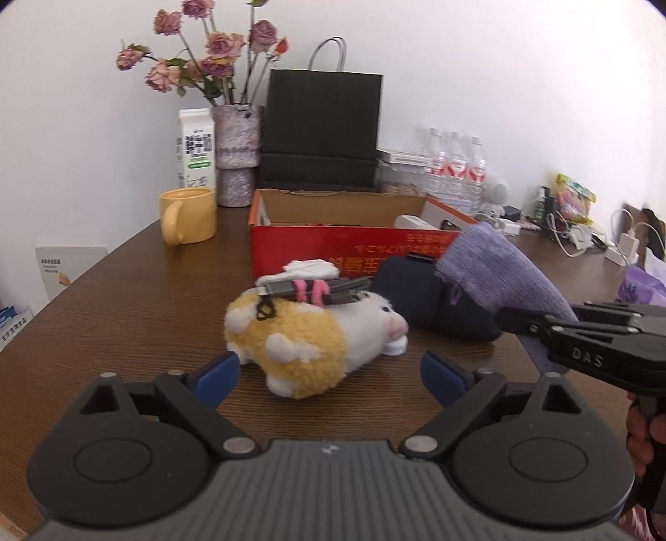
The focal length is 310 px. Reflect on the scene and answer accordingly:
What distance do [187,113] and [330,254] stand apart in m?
0.493

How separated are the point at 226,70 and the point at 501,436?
2.237 ft

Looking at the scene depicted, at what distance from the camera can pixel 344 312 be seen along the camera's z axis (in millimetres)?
222

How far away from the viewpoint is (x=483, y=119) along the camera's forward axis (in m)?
0.711

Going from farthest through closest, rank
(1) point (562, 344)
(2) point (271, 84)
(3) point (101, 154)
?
(3) point (101, 154), (2) point (271, 84), (1) point (562, 344)

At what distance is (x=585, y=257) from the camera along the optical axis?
608mm

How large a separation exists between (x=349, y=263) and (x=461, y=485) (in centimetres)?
32.7

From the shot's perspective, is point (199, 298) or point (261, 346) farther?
point (199, 298)

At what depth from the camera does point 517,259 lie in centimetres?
20.7

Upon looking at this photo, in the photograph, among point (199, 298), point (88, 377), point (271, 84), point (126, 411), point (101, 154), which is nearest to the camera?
point (126, 411)

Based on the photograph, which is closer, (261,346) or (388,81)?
(261,346)

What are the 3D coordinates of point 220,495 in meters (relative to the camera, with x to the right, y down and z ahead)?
(-0.019, 0.038, 0.042)

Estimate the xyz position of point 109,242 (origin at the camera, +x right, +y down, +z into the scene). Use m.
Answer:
(-0.726, -0.116, 0.827)

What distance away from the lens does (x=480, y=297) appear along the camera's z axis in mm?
222

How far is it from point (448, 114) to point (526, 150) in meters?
0.282

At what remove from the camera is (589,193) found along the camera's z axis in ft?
2.509

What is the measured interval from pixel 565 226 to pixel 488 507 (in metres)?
1.014

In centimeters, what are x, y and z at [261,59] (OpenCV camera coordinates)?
(-17.5, -55.2, 63.0)

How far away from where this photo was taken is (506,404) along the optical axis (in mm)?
80

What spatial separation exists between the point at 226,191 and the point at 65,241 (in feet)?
2.395

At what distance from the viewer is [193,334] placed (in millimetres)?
266

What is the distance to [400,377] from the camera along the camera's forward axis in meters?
0.237

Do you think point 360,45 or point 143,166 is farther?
point 143,166
